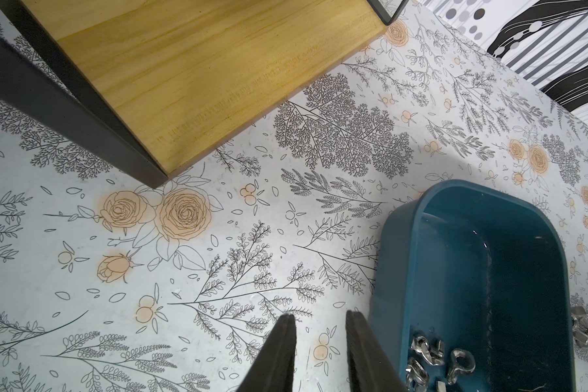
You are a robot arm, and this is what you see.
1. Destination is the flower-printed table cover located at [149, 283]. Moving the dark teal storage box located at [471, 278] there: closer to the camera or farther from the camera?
closer
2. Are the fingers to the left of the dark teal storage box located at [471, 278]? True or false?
true
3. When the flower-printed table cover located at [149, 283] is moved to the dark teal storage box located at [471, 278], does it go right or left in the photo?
right
